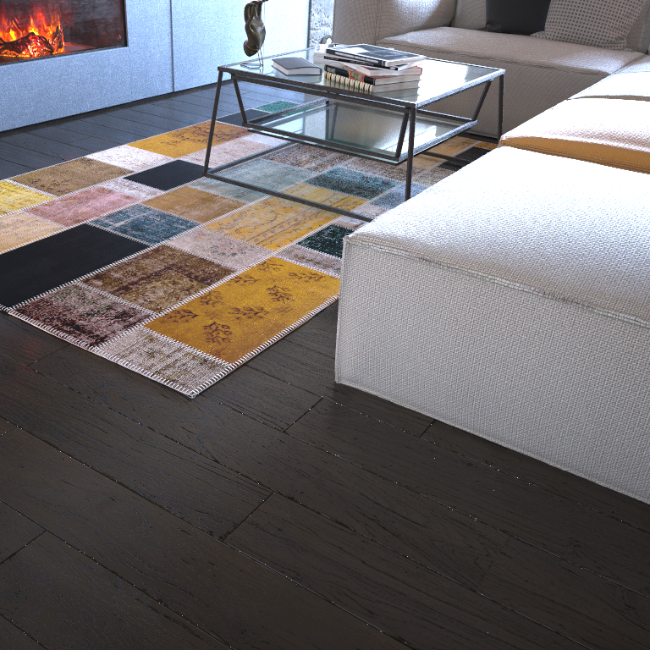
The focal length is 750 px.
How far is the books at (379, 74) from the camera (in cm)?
246.9
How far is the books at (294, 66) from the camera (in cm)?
260.4
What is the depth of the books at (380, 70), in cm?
247.0
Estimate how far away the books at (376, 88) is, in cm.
248.1
